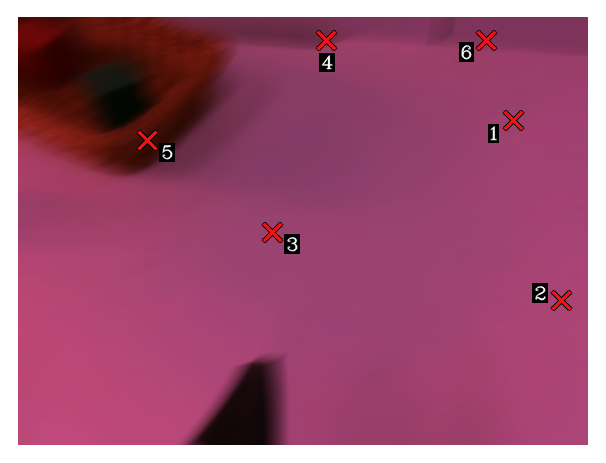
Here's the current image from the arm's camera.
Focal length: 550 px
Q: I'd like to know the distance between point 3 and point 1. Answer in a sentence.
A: Taking depth into account, point 3 and point 1 are 30.9 cm apart.
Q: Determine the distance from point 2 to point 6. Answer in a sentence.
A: The estimated distance from point 6 to point 2 is 38.9 cm.
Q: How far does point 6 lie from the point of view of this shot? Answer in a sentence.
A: The camera's distance to point 6 comes out to 71.5 cm.
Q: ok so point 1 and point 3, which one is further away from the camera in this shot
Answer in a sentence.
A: Of point 1 and point 3, the one farther from the camera is point 1.
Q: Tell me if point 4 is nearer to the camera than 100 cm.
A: Yes.
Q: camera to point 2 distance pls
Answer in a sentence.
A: Point 2 appears at a camera distance of 46.5 cm.
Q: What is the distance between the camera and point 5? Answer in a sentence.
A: From the viewpoint of this photo, point 5 is 53.9 cm away.
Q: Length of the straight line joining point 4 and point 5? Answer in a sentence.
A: The estimated distance from point 5 to point 4 is 31.6 cm.
